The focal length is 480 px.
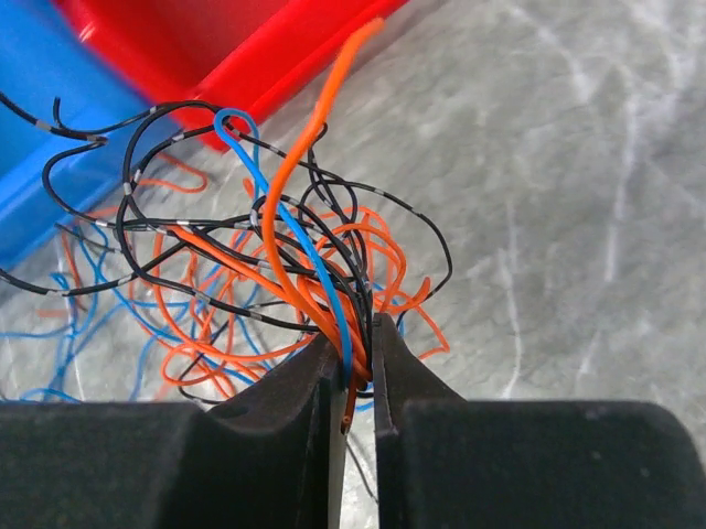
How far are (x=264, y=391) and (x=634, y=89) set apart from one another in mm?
209

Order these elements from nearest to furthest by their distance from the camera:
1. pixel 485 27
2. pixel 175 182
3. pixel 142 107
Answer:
pixel 142 107 → pixel 485 27 → pixel 175 182

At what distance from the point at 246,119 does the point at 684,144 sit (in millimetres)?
189

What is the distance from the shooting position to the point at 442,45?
8.61 inches

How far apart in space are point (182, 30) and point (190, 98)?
73 mm

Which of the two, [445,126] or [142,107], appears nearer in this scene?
[142,107]

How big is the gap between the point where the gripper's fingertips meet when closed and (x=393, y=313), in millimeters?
74

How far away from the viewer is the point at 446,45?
218mm

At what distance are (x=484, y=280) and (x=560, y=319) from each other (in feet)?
0.127

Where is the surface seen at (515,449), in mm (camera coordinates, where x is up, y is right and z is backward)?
(-12, 11, -31)

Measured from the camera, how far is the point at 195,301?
0.247 meters

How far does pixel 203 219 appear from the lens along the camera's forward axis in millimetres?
226

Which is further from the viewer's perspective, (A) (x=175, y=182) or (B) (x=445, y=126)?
(A) (x=175, y=182)

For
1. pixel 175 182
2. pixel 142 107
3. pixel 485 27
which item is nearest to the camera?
pixel 142 107

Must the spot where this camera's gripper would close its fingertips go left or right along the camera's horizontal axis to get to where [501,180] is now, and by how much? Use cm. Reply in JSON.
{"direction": "right", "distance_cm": 6.6}

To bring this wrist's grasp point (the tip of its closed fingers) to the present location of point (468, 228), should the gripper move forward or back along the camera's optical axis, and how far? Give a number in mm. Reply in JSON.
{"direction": "forward", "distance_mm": 71}

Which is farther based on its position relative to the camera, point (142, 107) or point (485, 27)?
point (485, 27)

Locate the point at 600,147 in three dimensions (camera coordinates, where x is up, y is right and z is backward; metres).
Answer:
(0.053, 0.111, -0.207)

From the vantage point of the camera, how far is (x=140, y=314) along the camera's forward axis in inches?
10.03

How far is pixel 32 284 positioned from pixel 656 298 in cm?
29.6

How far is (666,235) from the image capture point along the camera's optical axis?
20.4 centimetres

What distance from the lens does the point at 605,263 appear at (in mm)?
209

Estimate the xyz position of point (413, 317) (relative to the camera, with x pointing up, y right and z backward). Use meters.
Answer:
(-0.025, 0.029, -0.227)

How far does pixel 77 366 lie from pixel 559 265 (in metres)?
0.253

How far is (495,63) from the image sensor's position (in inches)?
8.44

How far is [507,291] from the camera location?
218 millimetres

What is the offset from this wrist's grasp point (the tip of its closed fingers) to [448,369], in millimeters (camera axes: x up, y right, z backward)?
(-32, 43, -76)
